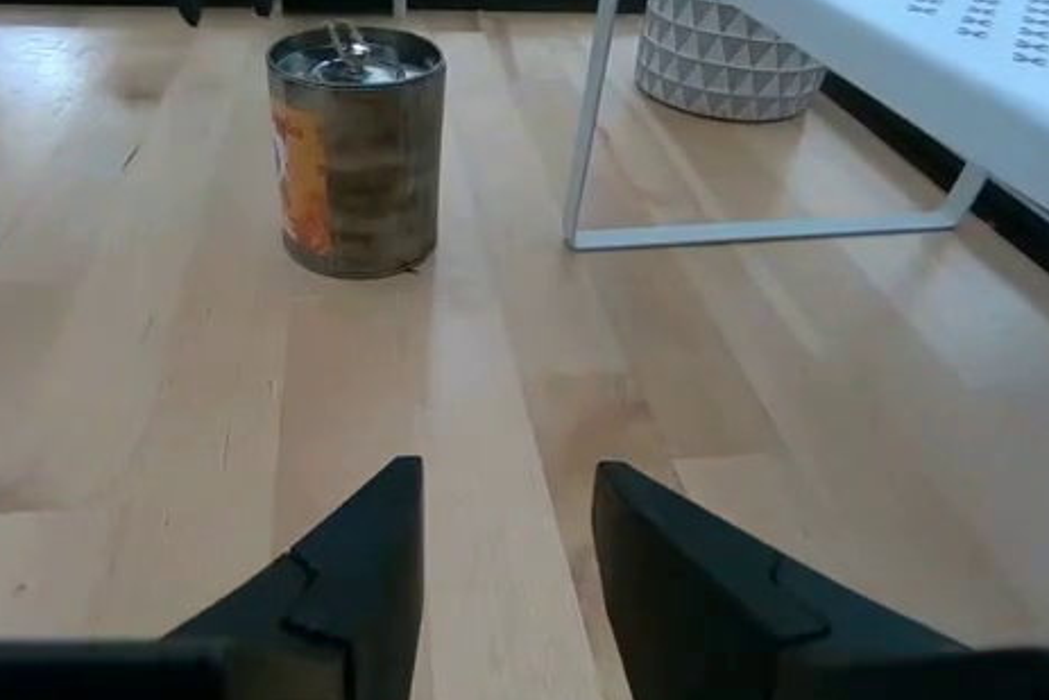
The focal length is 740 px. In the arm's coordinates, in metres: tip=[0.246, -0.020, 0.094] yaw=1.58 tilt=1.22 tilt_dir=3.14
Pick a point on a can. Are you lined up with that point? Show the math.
Can: pixel (356, 78)
Spot straight below the gripper: below the picture
Offset right in the picture ≈ -0.046 m
Offset up in the picture ≈ 0.225 m
Picture right, in the arm's axes = (cos(yaw), sin(yaw)) = (cos(1.58), sin(1.58)) = (-0.009, 1.000)
Picture up, in the arm's axes = (-sin(yaw), cos(yaw)) = (-1.000, -0.009)
Move = offset right * picture right + offset up * picture up = -0.046 * (-0.009, 1.000) + 0.225 * (-1.000, -0.009) = (-0.225, -0.048) m
Target = tip + move = (0.246, -0.020) + (-0.225, -0.048) = (0.021, -0.068) m
Length of the move = sqrt((-0.225)^2 + (-0.048)^2) = 0.230 m
Lined up (within 0.02 m)? 0.230 >= 0.02, so no
